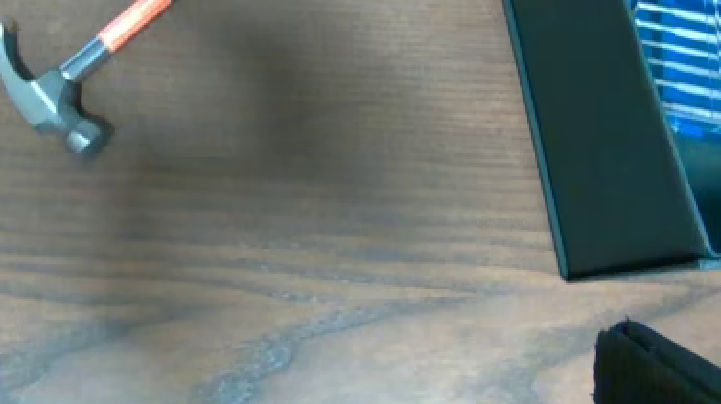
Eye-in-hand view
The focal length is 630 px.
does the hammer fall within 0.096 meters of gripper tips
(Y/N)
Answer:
N
